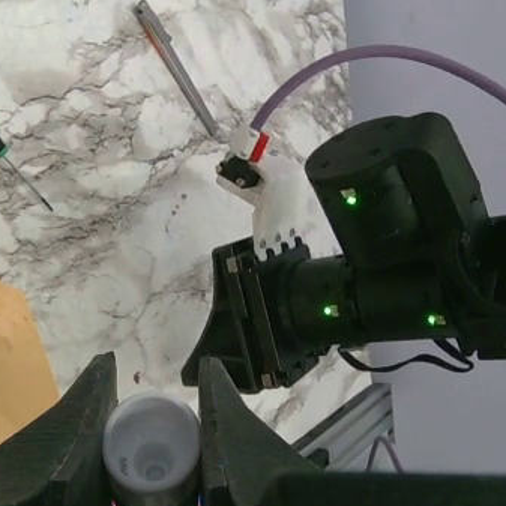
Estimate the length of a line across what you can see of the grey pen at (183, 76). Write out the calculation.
Actual size ≈ 12.6 cm
Endpoints: (138, 4), (216, 129)
Size in pixels = √((216 - 138)² + (129 - 4)²) = 147 px
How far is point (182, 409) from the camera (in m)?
0.10
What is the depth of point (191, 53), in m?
0.51
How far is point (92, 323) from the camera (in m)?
0.42
